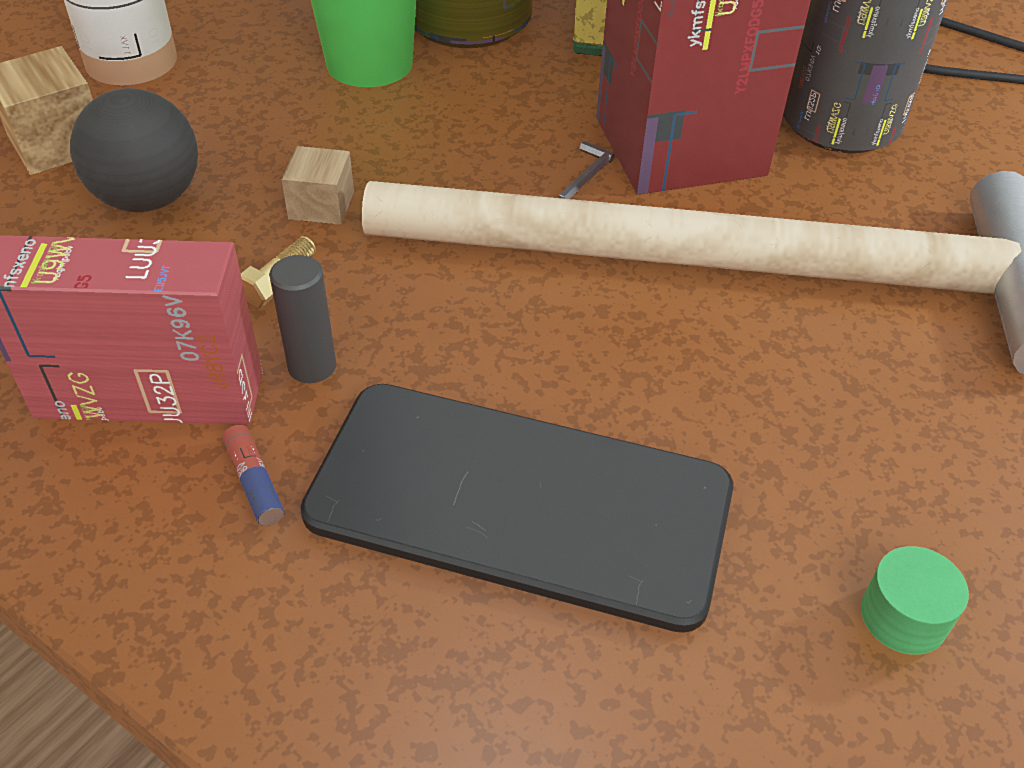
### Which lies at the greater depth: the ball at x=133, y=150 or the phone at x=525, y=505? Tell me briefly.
Farther: the ball

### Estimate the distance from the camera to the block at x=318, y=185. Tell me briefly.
I'd say 49 cm.

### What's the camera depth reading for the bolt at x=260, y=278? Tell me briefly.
It's 46 cm away.

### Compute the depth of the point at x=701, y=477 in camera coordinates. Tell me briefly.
The camera is 40 cm from the point at x=701, y=477.

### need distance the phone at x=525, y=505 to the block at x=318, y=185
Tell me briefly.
Approximately 19 cm.

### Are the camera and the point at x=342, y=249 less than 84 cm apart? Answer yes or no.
yes

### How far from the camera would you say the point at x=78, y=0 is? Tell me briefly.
The point at x=78, y=0 sits about 55 cm away.

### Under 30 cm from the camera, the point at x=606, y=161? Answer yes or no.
no

